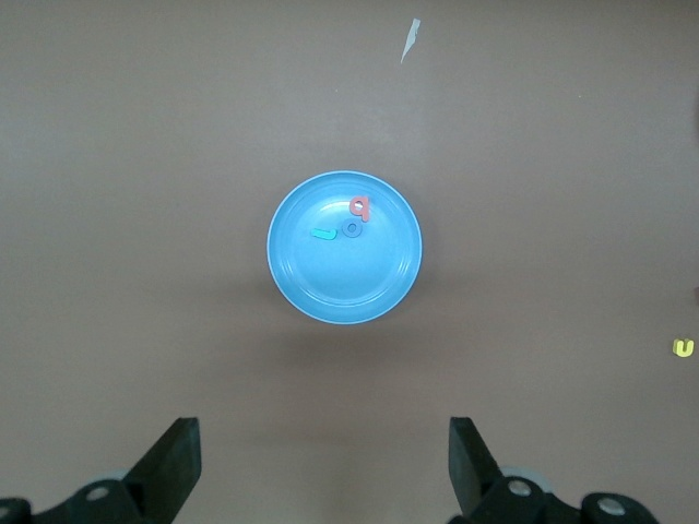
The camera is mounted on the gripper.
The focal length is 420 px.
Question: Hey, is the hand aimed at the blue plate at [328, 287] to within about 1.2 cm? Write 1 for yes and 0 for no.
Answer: 0

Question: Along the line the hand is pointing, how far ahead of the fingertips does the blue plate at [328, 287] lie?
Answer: Roughly 403 mm

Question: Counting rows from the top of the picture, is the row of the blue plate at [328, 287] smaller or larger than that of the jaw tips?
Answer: Smaller

